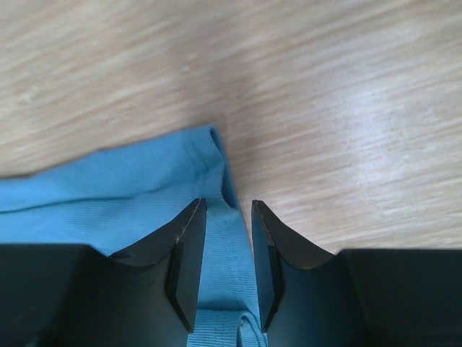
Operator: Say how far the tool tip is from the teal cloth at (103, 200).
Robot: ~8.9cm
